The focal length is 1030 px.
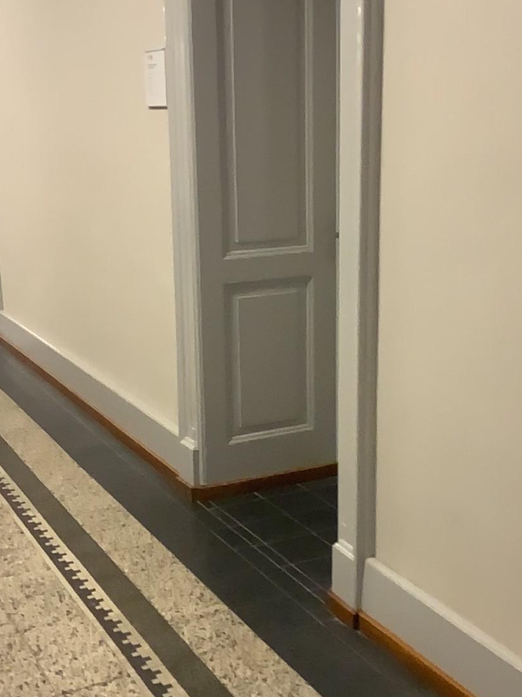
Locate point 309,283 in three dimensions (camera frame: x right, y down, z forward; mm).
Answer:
(196, -264, 4182)

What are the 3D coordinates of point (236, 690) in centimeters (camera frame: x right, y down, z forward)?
(-7, 90, 270)

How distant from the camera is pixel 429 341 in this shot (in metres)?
2.65

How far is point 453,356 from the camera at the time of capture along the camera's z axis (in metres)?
2.56

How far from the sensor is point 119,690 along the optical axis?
270 centimetres

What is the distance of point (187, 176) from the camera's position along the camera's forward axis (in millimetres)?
3860

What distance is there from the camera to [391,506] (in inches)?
114

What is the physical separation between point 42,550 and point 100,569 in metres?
0.27

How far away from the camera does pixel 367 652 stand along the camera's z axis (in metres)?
2.89

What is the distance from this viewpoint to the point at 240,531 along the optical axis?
149 inches

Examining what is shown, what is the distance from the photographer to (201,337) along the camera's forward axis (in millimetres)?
3995

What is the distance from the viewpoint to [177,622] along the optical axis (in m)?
3.08

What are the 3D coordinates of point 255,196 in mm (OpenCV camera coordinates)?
(-20, -588, 3982)
